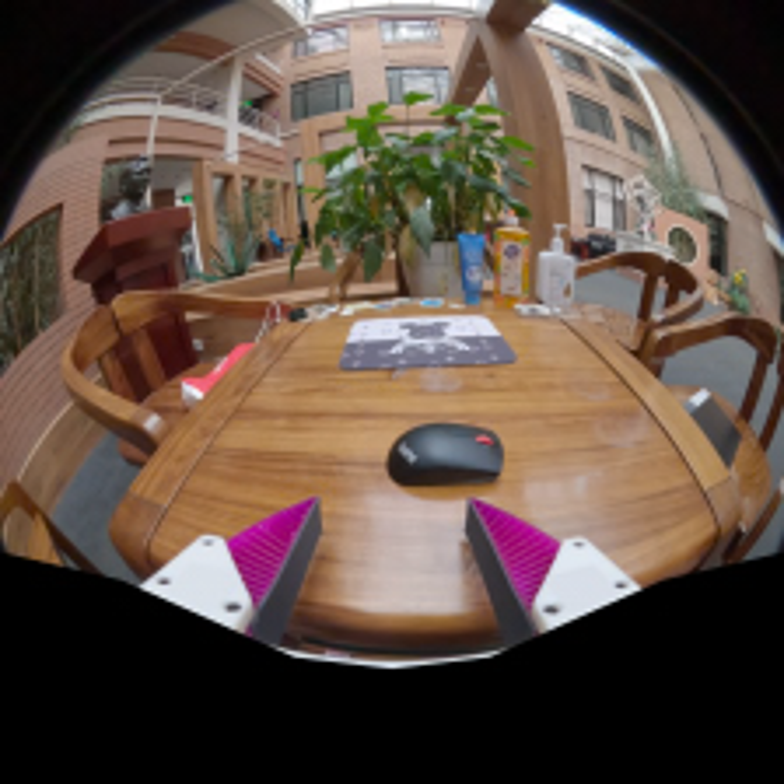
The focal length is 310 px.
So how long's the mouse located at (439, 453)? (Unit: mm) Based on the photo, the length of the mouse located at (439, 453) is estimated at 91 millimetres.
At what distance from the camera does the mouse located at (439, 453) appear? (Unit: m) Measured from the camera, the mouse located at (439, 453) is 0.235 metres away.
